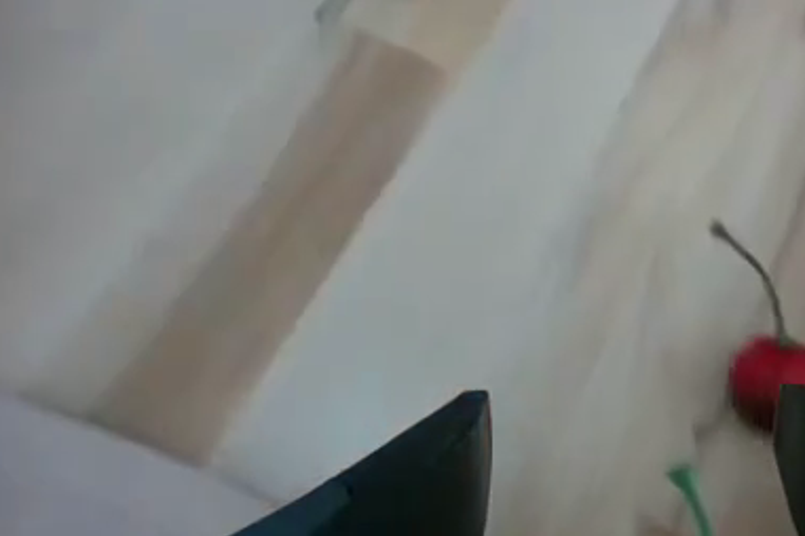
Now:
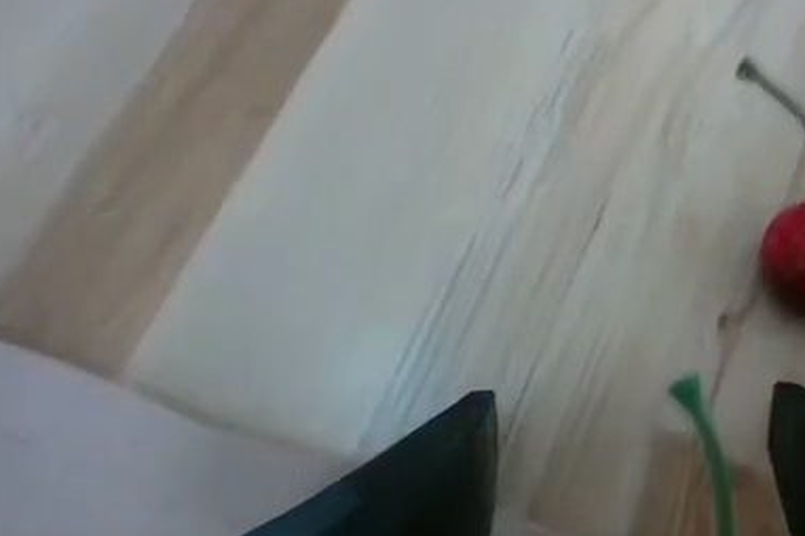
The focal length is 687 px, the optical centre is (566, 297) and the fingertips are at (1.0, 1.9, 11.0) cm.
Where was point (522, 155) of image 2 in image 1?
[537, 289]
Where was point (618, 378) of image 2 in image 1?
[611, 478]
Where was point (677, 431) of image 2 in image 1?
[659, 522]
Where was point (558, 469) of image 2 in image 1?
out of view
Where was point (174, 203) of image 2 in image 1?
[258, 320]
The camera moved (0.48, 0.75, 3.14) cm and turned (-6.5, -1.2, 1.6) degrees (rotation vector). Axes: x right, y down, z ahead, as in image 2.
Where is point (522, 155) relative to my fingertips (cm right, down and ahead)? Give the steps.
Same point in image 1: (537, 289)
Lens distortion: small
With the camera's turn undone = (537, 289) rotated by (6.5, 1.2, -1.6) degrees = (550, 211)
Disparity in y = 211 - 155 = 56 px
Pixels from centre = 211 - 297 = -86 px
Depth = (focal length * move down - pixels from centre * move ahead) / disparity = (687 * 0.75 - (-86) * 3.14) / 56 = (515.25 - (-270.04)) / 56 = 785.29 / 56 = 14.0 cm
Right of the camera = (x - centre x) * depth / focal length = (522 - 566) * 14.0 / 687 = -0.9 cm
Down from the camera = (y - centre y) * depth / focal length = (155 - 297) * 14.0 / 687 = -2.9 cm
Offset = (right, down, depth) - fingertips = (-0.9, -2.9, 14.0) - (1.0, 1.9, 11.0) = (-1.9, -4.8, 3.0) cm
Between the fingers? no
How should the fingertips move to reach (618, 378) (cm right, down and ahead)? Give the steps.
Same point in image 1: (611, 478)
Lens distortion: small
With the camera's turn undone = (611, 478) rotated by (6.5, 1.2, -1.6) degrees = (628, 395)
Disparity in y = 395 - 378 = 17 px
Pixels from centre = 395 - 297 = 98 px
Depth = (focal length * move down - pixels from centre * move ahead) / disparity = (687 * 0.75 - 98 * 3.14) / 17 = (515.25 - 307.72) / 17 = 207.53 / 17 = 12.2 cm
Right of the camera = (x - centre x) * depth / focal length = (618 - 566) * 12.2 / 687 = 0.9 cm
Down from the camera = (y - centre y) * depth / focal length = (378 - 297) * 12.2 / 687 = 1.4 cm
Offset = (right, down, depth) - fingertips = (0.9, 1.4, 12.2) - (1.0, 1.9, 11.0) = (-0.1, -0.5, 1.2) cm
Between the fingers? maybe
